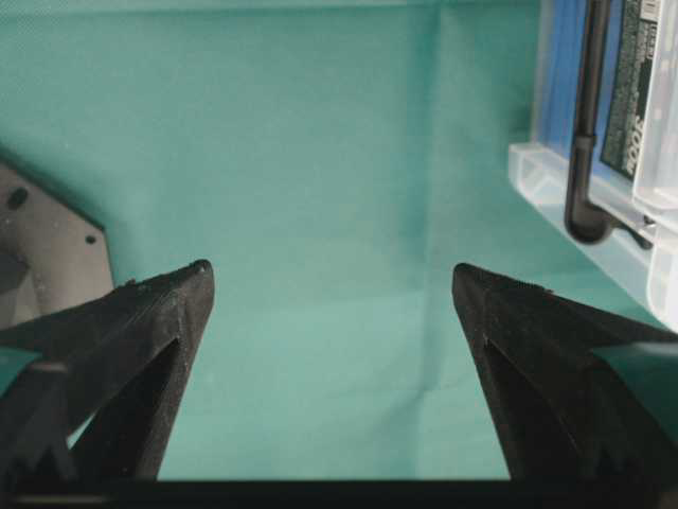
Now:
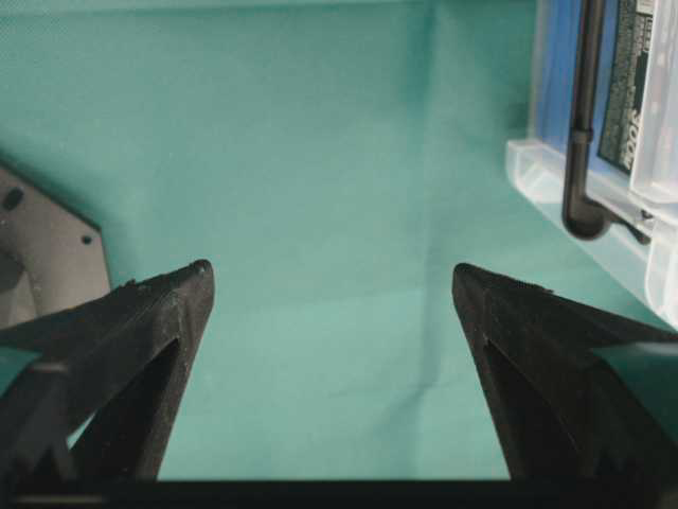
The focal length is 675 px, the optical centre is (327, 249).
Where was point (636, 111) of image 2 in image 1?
[639, 117]
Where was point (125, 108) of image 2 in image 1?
[130, 109]
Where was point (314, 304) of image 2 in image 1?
[315, 306]
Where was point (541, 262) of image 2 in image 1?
[543, 265]
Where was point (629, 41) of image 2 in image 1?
[633, 48]
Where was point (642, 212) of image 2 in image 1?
[644, 218]
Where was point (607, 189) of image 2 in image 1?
[610, 194]
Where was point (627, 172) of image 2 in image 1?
[630, 177]
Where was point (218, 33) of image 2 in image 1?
[223, 35]
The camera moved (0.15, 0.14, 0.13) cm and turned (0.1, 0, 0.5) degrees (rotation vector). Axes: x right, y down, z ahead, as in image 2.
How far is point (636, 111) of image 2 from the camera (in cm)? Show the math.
In image 1: (639, 117)
Lens distortion: small
Without the rotation = (639, 117) rotated by (-0.1, 0, -0.5) degrees = (638, 116)
Disparity in y = 116 - 111 = 5 px, too small to triangulate
Depth ~ 28.8 cm
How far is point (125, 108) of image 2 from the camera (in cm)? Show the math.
In image 1: (130, 109)
Lens distortion: small
Without the rotation = (130, 109) rotated by (-0.1, 0, -0.5) degrees = (129, 112)
Disparity in x = 129 - 125 = 4 px, too small to triangulate
Depth ~ 35.4 cm
